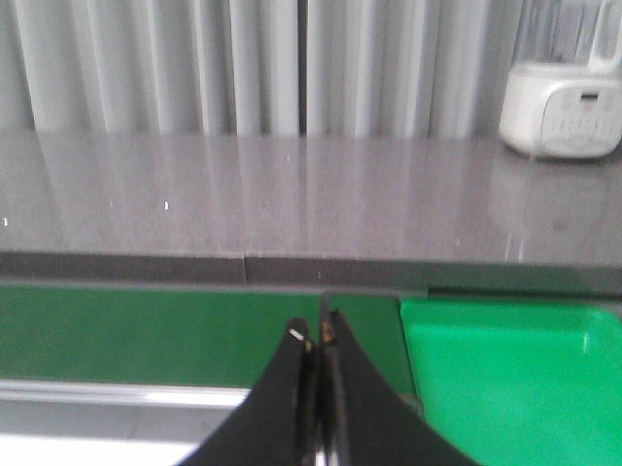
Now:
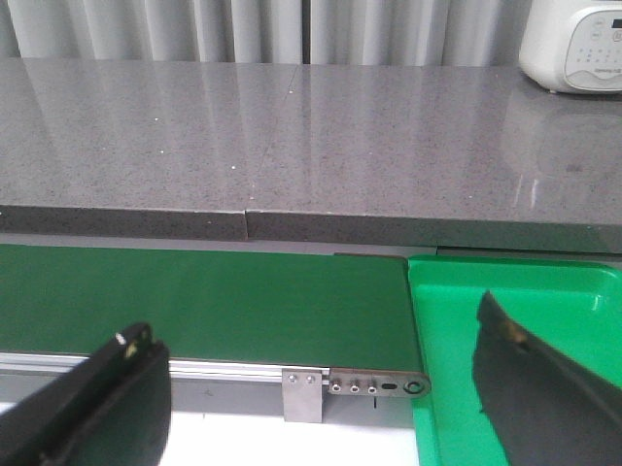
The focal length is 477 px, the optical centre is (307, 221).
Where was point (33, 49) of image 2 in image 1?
[48, 124]
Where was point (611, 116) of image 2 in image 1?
[588, 178]
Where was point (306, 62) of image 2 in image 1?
[303, 133]
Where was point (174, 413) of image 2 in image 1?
[168, 449]
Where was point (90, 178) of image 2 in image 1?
[97, 228]
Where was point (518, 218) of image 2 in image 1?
[503, 261]
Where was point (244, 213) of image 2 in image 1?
[243, 257]
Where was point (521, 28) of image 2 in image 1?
[499, 105]
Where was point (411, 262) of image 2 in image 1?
[404, 304]
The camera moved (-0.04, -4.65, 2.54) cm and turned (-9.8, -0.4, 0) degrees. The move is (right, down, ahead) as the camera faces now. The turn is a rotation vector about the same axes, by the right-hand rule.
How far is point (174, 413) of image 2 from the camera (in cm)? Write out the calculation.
In image 1: (168, 449)
Lens distortion: small
Without the rotation = (168, 449) rotated by (9.8, 0.4, 0) degrees = (180, 355)
Disparity in y = 355 - 413 = -58 px
Pixels from centre = 355 - 221 = 134 px
Depth = (focal length * move down - pixels from centre * move ahead) / disparity = (477 * (-4.65) - 134 * 2.54) / (-58) = (-2218.05 - 340.36) / (-58) = -2558.41 / (-58) = 44.1 cm
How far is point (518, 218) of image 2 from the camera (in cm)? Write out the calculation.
In image 1: (503, 261)
Lens distortion: small
Without the rotation = (503, 261) rotated by (9.8, 0.4, 0) degrees = (507, 179)
Disparity in y = 179 - 218 = -39 px
Pixels from centre = 179 - 221 = -42 px
Depth = (focal length * move down - pixels from centre * move ahead) / disparity = (477 * (-4.65) - (-42) * 2.54) / (-39) = (-2218.05 - (-106.68)) / (-39) = -2111.37 / (-39) = 54.1 cm
